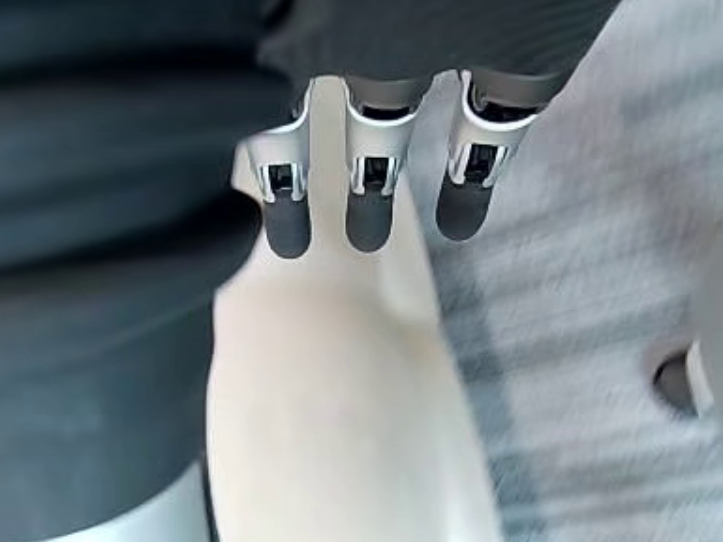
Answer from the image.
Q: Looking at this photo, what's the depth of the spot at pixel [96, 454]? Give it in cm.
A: About 5.7 centimeters.
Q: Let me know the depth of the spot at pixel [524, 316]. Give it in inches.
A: About 24.7 inches.
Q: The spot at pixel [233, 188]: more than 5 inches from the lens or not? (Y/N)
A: N.
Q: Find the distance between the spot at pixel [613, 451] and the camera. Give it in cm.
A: About 58.4 centimeters.
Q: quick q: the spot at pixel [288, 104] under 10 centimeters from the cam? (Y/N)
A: Y.
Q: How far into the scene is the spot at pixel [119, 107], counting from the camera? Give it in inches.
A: About 1.8 inches.
